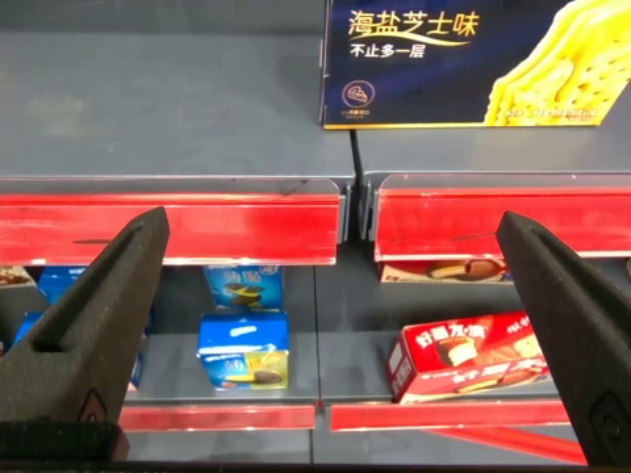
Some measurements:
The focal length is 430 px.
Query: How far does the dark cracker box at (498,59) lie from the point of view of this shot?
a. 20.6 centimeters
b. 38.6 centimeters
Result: a. 20.6 centimeters
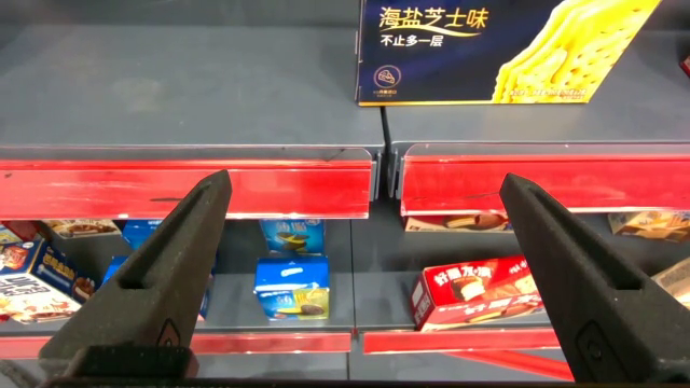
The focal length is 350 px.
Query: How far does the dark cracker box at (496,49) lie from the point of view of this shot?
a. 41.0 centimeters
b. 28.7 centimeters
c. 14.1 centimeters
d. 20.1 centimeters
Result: d. 20.1 centimeters
